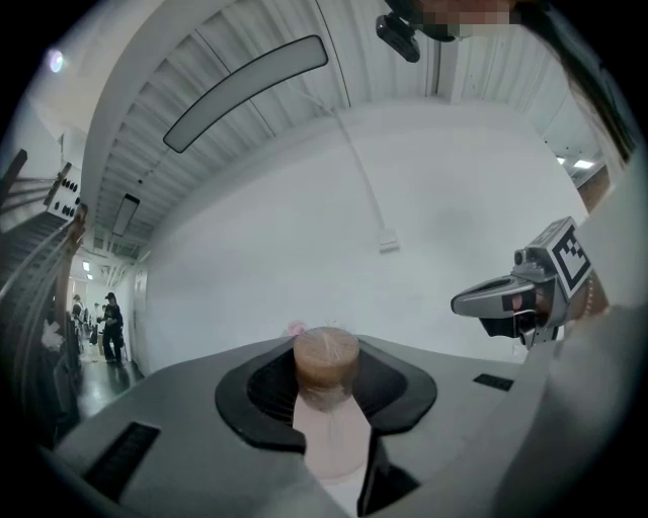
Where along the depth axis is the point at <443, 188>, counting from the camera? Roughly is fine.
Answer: Looks like 0.63 m.
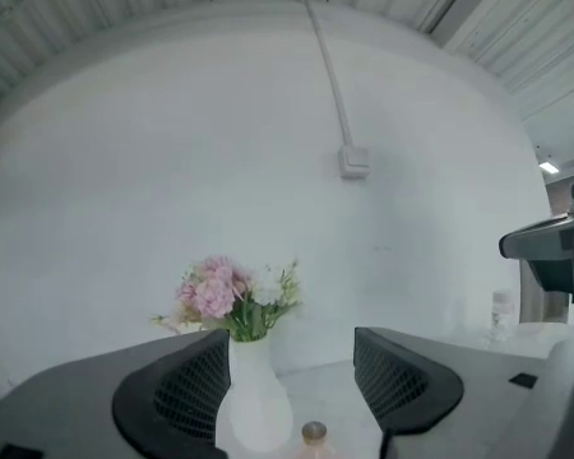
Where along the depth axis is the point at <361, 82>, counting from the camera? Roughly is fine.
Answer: Looks like 0.66 m.
